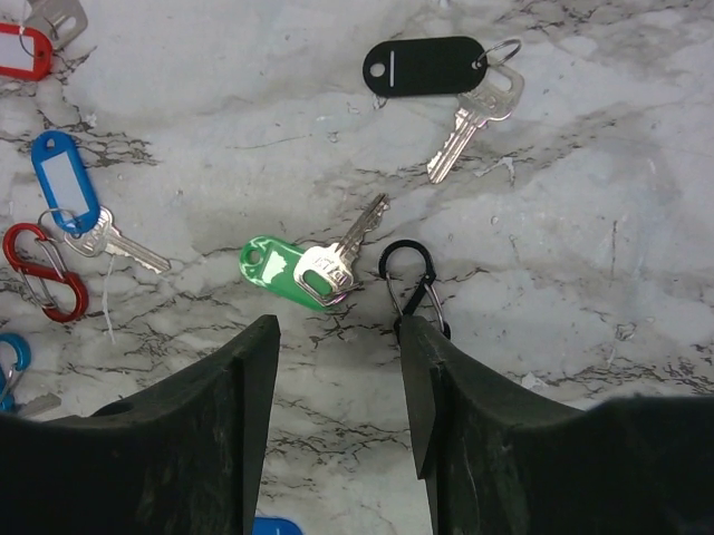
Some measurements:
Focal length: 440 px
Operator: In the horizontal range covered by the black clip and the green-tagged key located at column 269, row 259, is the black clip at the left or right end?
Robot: right
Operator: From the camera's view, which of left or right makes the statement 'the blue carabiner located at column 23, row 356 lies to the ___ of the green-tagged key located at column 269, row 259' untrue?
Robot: right
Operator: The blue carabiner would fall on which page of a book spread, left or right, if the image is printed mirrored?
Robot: right
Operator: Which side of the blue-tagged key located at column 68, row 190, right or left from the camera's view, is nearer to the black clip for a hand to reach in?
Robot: right
